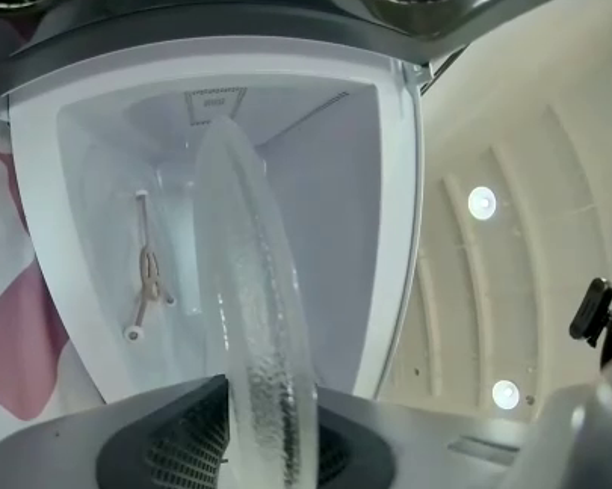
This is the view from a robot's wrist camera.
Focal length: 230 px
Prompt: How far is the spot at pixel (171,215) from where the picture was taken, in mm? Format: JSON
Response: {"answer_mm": 321}

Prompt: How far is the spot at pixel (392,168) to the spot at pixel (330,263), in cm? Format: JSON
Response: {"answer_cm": 11.0}

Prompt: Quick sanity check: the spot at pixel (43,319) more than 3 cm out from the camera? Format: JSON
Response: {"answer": true}

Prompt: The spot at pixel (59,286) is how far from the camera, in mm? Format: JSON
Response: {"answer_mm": 75}

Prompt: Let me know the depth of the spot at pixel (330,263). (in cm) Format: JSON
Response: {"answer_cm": 23.1}

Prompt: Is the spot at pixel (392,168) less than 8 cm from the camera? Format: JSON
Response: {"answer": false}

